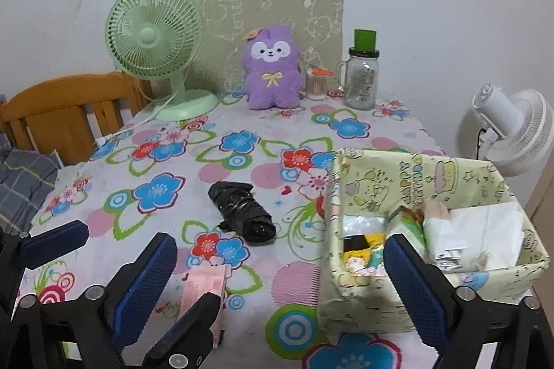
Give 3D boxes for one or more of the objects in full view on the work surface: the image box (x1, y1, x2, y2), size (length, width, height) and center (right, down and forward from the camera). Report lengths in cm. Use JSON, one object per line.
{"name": "black plastic bag roll", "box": [208, 181, 276, 244], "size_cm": [9.4, 5.1, 3.8], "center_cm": [-4.2, 3.8, 30.9]}

